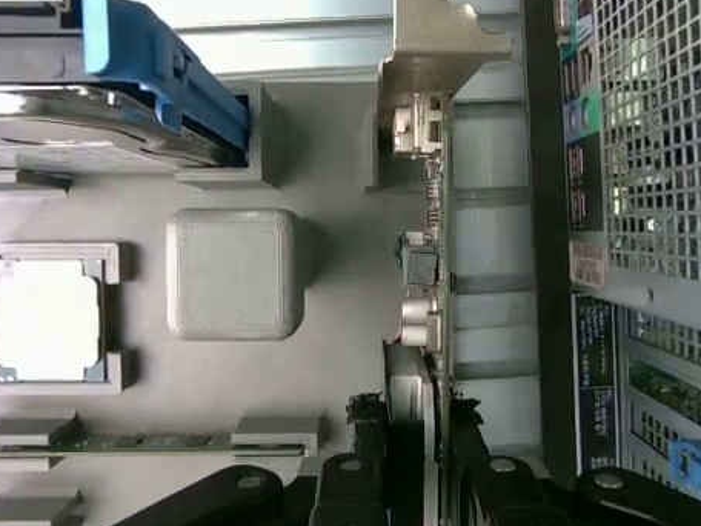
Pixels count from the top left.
The photo places the memory stick at (137, 445) at a depth of 10.4 inches.
From the camera's viewpoint, the closer of the case at (689, 97) and pixel (524, 208) is the case at (689, 97).
Depth comparison of pixel (440, 153) and pixel (674, 129): the farther is pixel (674, 129).
